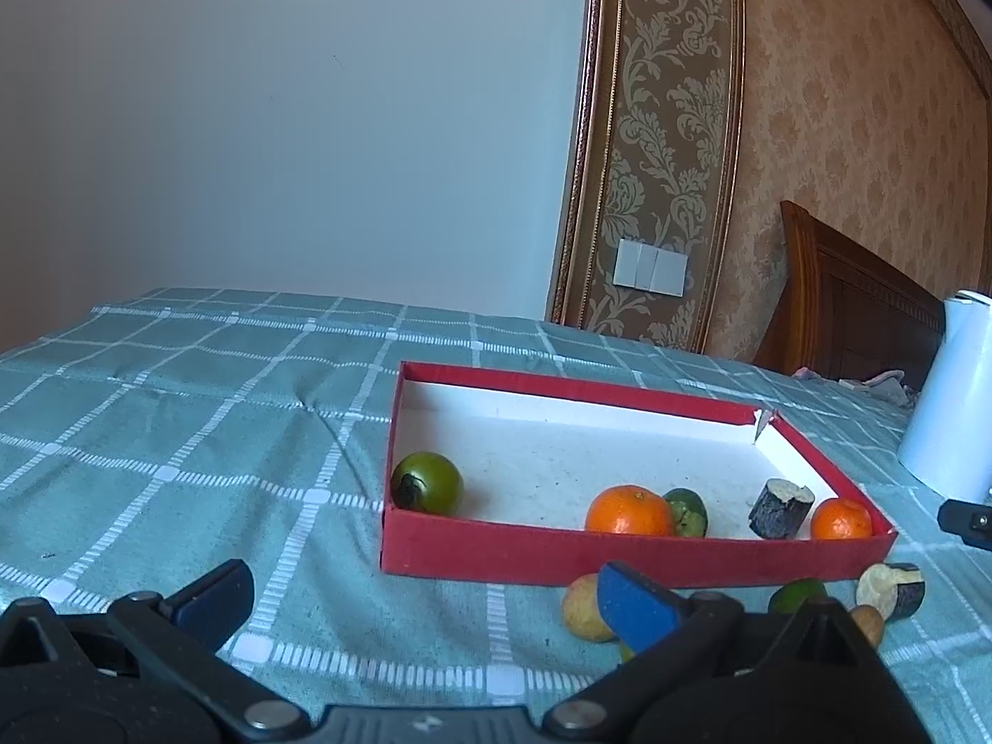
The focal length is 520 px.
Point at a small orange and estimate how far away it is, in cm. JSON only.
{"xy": [627, 507], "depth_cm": 22.4}
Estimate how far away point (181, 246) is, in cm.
80.3
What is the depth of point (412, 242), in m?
0.865
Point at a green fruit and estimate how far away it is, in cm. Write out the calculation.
Pixel: (425, 482)
Opposite edges: (391, 476), (462, 488)
Size in pixels = √((462 − 391)² + (488 − 476)²) = 72 px
Actual size ≈ 3.4 cm
Distance = focal length × actual size / size in pixels = 520 × 3.4 / 72 = 24.6 cm
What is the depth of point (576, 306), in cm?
91.6
